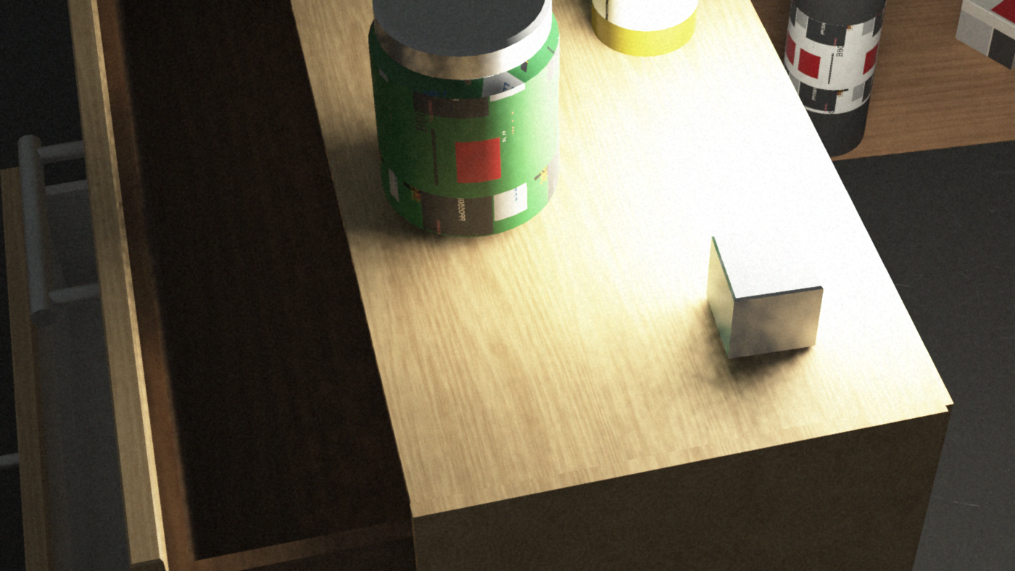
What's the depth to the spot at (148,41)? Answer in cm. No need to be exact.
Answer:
approx. 101 cm
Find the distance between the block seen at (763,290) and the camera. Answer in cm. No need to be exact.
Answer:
approx. 69 cm
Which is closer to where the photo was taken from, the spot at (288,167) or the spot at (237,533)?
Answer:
the spot at (237,533)
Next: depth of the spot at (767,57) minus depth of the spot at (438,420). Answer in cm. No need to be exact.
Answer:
approx. 13 cm
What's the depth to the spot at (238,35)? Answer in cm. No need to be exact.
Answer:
approx. 101 cm
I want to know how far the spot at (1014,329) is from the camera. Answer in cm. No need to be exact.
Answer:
approx. 116 cm
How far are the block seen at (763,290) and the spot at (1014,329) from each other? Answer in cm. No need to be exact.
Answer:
approx. 52 cm
